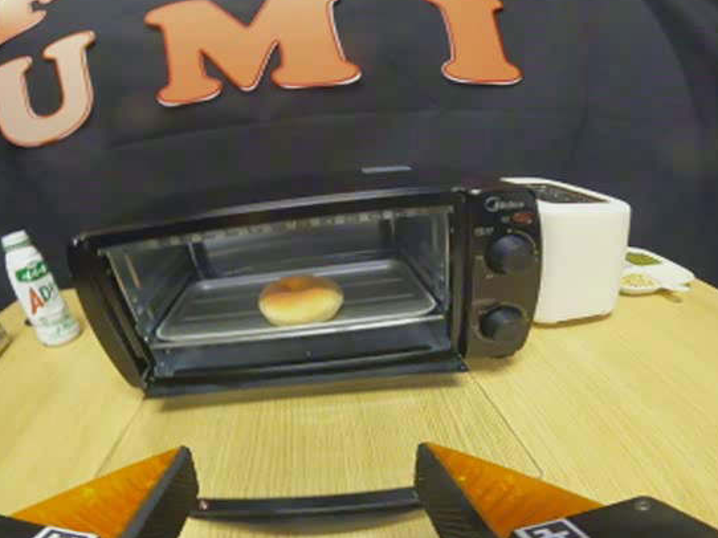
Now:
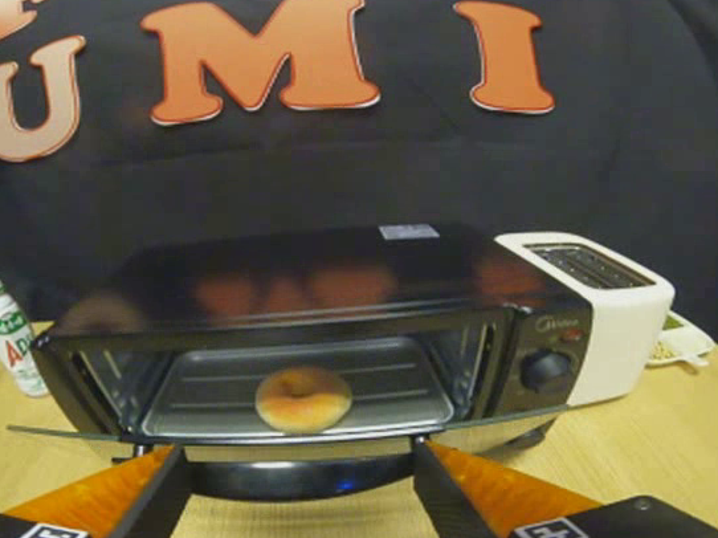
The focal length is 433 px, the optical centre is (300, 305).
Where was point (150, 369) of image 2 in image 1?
[165, 290]
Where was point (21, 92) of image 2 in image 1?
[36, 82]
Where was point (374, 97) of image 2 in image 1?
[355, 75]
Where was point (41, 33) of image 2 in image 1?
[52, 30]
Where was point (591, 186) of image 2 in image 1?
[564, 147]
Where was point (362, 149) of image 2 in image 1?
[348, 120]
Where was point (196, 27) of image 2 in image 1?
[194, 20]
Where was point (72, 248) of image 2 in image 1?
[85, 224]
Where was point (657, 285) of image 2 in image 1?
[612, 203]
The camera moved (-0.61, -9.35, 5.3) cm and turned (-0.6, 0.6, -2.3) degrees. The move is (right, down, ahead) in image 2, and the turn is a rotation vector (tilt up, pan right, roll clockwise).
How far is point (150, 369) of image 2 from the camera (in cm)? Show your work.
Same point in image 1: (165, 290)
Lens distortion: too large to triangulate
Depth by eye ~ 38.1 cm
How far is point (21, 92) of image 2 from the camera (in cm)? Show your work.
Same point in image 1: (36, 82)
Lens distortion: too large to triangulate
Depth by eye ~ 59.1 cm
